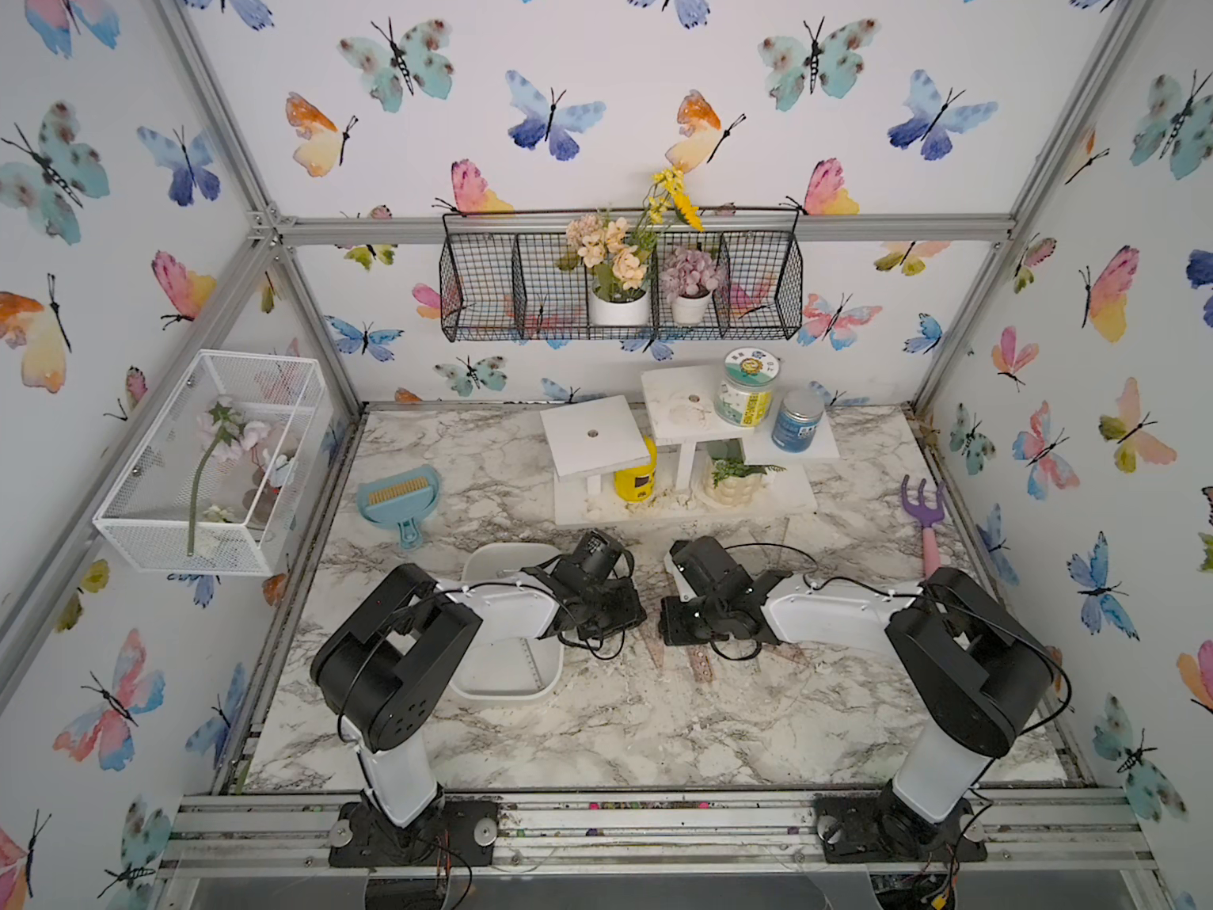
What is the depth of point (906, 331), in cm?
113.8
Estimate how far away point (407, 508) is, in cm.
106.7
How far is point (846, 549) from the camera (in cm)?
102.7
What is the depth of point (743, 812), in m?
0.775
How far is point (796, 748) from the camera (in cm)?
82.5
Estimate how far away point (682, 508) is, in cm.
106.0
